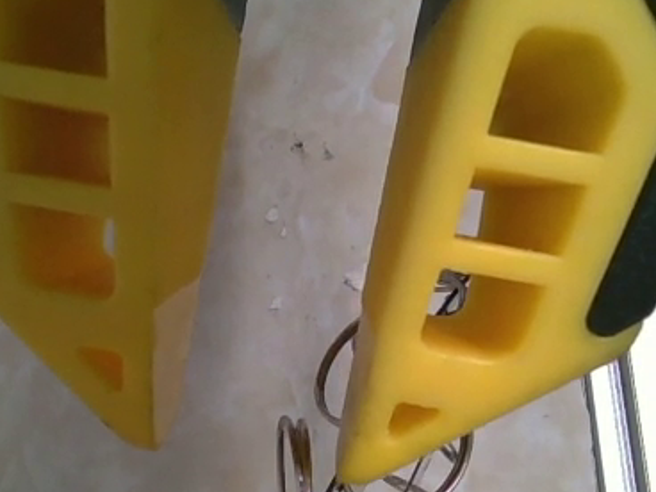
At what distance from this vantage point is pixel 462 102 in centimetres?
6.3

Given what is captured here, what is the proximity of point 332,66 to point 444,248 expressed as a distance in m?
0.337

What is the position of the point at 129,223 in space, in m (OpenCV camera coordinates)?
(-0.020, -0.002, 0.070)

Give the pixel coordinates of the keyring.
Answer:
[300, 467]

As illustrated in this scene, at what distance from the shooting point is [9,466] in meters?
0.351

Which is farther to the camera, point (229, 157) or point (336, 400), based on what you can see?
point (229, 157)

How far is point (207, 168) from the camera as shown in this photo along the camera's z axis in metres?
0.096

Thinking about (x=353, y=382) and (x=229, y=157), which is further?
(x=229, y=157)

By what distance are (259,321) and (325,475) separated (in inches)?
3.23

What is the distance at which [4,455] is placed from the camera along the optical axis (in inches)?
13.93

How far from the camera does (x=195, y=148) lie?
85mm

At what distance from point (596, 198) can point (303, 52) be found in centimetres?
34.9

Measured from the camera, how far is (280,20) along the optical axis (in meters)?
0.406

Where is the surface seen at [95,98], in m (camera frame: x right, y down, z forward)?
(-0.021, -0.013, 0.064)

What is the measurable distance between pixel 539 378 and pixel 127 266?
0.147 ft

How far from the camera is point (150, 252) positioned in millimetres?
71

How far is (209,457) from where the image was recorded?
33.6cm

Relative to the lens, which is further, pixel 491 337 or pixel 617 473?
pixel 617 473
